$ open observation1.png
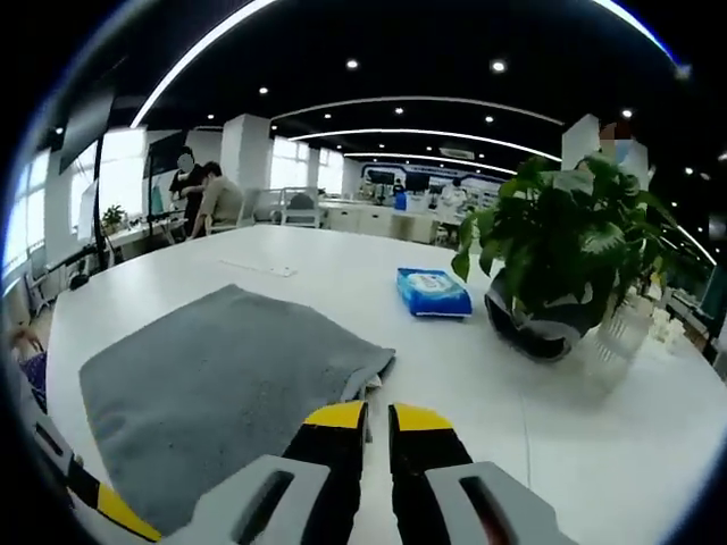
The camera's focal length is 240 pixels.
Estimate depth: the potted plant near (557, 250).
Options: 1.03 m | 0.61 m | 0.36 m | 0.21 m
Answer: 0.21 m
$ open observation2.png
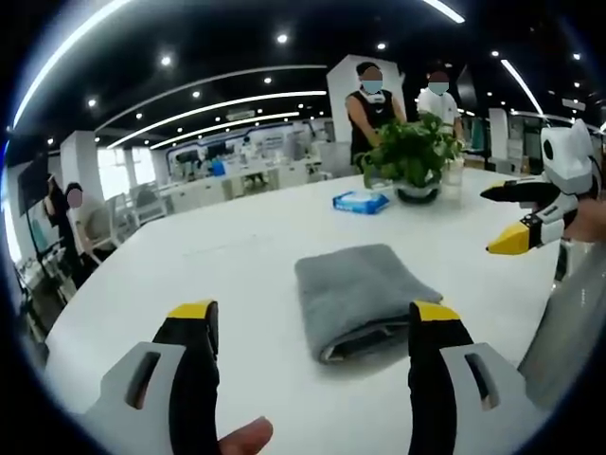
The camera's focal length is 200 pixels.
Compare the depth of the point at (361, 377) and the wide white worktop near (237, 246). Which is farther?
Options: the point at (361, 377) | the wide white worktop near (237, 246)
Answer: the wide white worktop near (237, 246)
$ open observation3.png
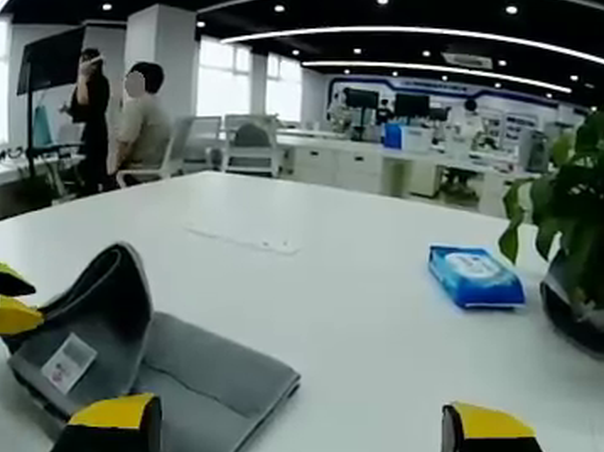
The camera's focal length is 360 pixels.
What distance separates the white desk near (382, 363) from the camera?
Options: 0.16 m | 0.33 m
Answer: 0.33 m
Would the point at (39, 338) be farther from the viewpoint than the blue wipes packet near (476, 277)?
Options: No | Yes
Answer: No
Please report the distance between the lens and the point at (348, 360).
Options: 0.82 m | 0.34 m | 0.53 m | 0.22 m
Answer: 0.34 m
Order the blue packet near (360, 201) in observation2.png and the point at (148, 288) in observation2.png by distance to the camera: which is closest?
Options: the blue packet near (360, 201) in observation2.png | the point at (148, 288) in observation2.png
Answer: the point at (148, 288) in observation2.png
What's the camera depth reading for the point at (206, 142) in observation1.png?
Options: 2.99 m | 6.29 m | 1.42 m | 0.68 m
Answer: 2.99 m
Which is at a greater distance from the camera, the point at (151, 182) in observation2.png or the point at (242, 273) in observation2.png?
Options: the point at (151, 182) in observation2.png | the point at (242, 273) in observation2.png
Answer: the point at (151, 182) in observation2.png
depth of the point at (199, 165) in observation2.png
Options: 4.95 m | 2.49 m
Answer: 4.95 m
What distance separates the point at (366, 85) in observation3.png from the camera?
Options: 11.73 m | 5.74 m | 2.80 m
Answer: 5.74 m
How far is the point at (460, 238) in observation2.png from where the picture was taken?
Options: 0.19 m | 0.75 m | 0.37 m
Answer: 0.37 m
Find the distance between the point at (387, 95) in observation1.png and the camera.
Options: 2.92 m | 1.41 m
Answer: 2.92 m
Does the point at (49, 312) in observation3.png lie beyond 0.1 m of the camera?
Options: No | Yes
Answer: Yes
